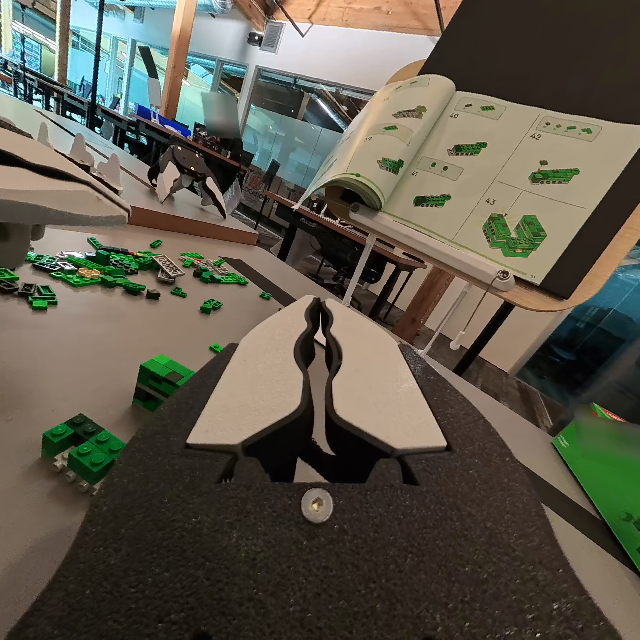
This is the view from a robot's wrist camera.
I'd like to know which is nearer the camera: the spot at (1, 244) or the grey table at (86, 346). the spot at (1, 244)
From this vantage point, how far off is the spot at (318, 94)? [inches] around 168.0 inches
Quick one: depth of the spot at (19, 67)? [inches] around 165.9 inches
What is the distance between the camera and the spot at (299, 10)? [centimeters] around 410.4 centimeters
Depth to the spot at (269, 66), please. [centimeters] around 460.1 centimeters
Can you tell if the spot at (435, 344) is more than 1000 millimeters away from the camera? yes
